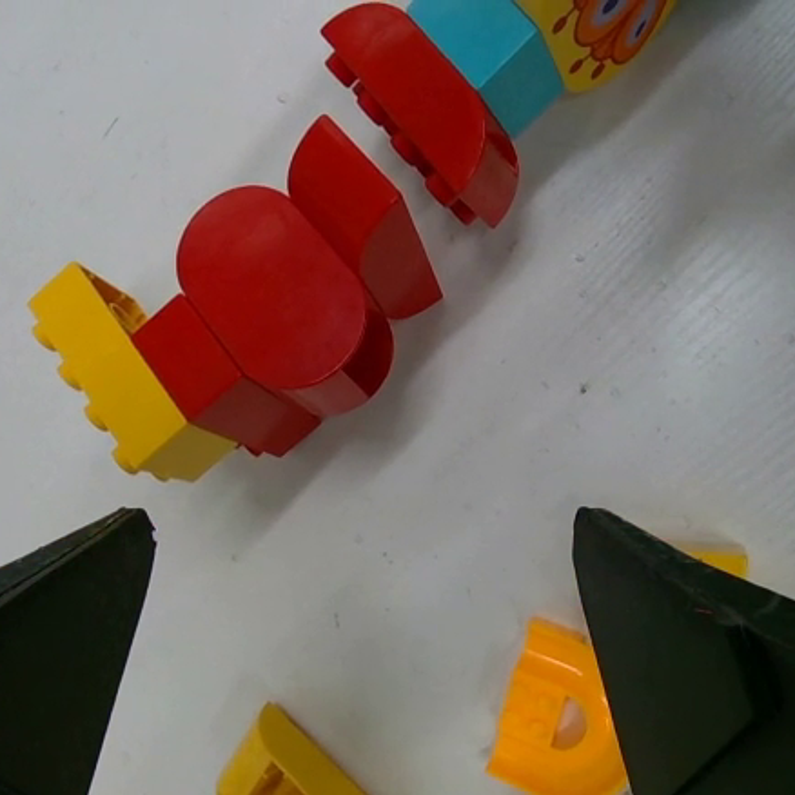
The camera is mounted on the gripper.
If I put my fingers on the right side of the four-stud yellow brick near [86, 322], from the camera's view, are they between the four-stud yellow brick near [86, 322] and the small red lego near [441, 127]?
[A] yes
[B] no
[A] yes
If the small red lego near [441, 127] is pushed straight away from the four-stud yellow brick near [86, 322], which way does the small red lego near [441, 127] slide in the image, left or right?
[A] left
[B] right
[B] right
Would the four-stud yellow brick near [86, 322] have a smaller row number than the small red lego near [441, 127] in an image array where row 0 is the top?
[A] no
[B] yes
[A] no
